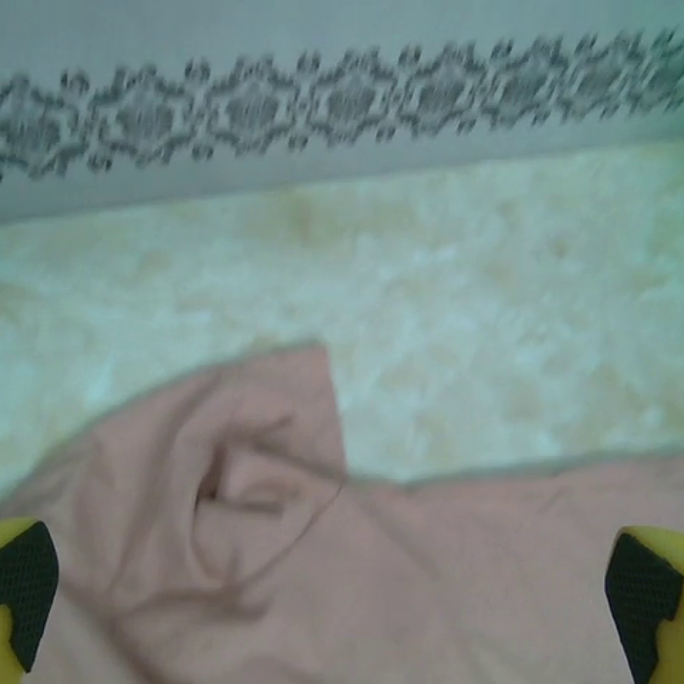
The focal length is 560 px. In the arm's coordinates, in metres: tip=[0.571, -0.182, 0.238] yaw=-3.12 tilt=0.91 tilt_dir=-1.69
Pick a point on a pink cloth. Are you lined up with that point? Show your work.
Pink cloth: at (225, 556)
Where the gripper would land if it went straight down: (251, 591)
Error right in the picture ≈ -0.015 m
Error up in the picture ≈ 0.016 m
Picture right, in the arm's axes = (cos(yaw), sin(yaw)) = (cos(-3.12), sin(-3.12)) = (-1.000, -0.022)
Picture up, in the arm's axes = (-sin(yaw), cos(yaw)) = (0.022, -1.000)
Move = error right × picture right + error up × picture up = -0.015 × (-1.000, -0.022) + 0.016 × (0.022, -1.000) = (0.015, -0.016) m
Target = tip + move = (0.571, -0.182) + (0.015, -0.016) = (0.586, -0.198) m
Distance to move = √(0.015² + (-0.016)²) = 0.022 m
Lined up (within 0.02 m)? 0.022 ≥ 0.02, so no
